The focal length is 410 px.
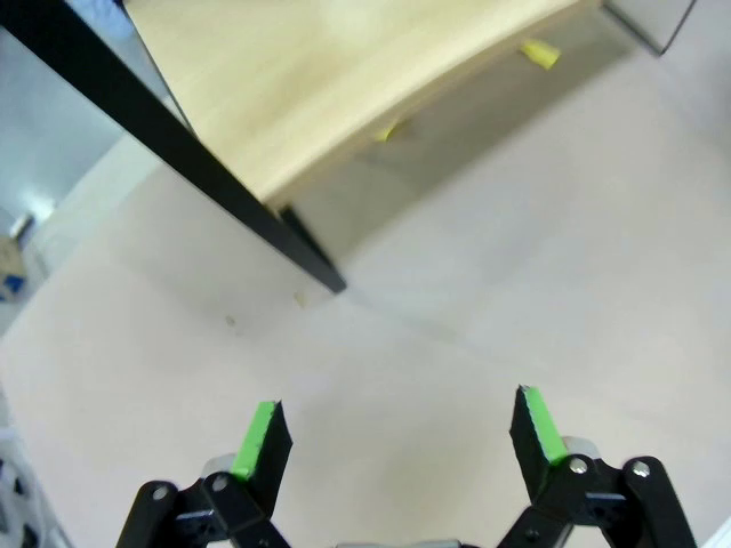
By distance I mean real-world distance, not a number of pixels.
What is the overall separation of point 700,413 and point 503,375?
0.190 m

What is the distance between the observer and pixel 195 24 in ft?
0.591

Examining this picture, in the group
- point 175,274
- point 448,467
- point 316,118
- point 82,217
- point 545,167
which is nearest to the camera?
point 316,118

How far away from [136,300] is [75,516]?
0.820 ft

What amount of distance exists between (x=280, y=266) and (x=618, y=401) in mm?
287

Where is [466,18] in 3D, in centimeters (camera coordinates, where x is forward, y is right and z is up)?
(15.6, 4.5, 11.7)

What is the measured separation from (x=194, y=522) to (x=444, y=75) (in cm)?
17.8

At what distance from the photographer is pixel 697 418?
25.3 cm

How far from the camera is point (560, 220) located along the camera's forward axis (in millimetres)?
298

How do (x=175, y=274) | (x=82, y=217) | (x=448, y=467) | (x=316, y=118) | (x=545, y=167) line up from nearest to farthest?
(x=316, y=118), (x=448, y=467), (x=545, y=167), (x=175, y=274), (x=82, y=217)

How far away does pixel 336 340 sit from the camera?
1.002 feet

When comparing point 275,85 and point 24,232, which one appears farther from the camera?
point 24,232

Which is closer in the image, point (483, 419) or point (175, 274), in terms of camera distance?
point (483, 419)

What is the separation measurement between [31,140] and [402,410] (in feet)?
6.998

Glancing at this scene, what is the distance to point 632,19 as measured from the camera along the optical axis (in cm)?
32.0

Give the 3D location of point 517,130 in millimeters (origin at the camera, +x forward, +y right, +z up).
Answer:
(315, 127, 125)

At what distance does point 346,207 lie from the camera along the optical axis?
0.324 meters

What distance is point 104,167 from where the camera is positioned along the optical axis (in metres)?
1.458

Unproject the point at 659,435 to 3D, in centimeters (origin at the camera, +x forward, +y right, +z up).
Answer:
(25.7, 23.6, -12.5)

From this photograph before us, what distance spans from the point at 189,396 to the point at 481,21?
1.083 ft

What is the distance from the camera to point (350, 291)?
1.020 ft

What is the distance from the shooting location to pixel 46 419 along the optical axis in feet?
1.074

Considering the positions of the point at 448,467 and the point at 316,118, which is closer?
the point at 316,118
